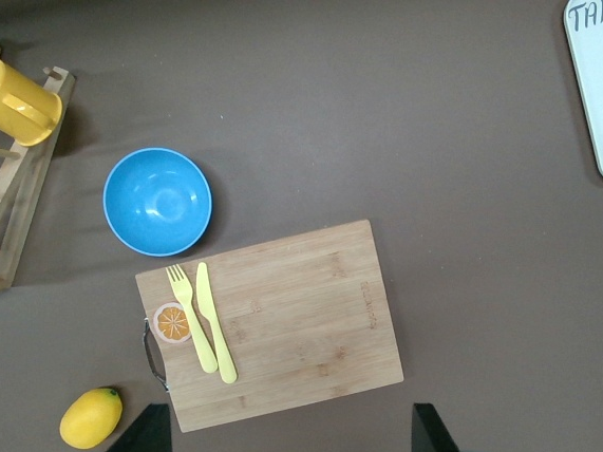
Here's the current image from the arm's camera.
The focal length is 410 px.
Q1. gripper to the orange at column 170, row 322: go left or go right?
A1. Left

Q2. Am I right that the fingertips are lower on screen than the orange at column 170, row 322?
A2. Yes

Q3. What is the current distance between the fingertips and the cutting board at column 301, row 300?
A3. Roughly 40.2 cm

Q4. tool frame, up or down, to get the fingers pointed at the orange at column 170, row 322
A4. Down

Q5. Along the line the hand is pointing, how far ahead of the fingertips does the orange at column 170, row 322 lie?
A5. Roughly 39.3 cm

